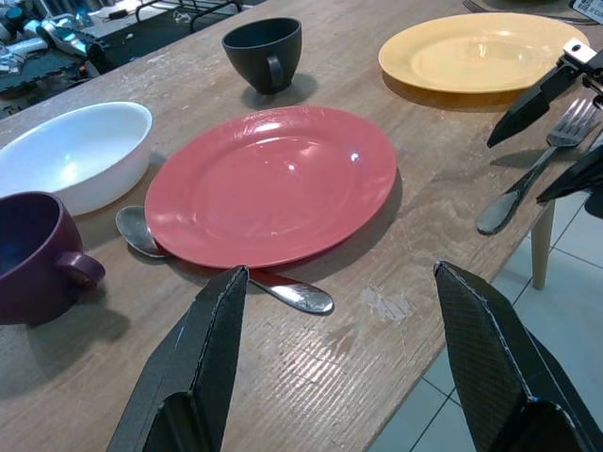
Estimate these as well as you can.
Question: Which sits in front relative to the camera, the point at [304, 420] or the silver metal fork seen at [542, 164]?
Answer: The point at [304, 420]

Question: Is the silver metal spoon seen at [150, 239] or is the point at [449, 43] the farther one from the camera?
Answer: The point at [449, 43]

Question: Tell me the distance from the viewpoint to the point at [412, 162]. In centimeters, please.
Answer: 32.5 centimeters

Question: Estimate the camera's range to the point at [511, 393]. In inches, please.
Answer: 2.7 inches

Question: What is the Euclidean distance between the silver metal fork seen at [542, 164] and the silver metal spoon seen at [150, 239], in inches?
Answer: 12.5 inches

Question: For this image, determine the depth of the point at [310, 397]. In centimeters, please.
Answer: 20.4 centimeters

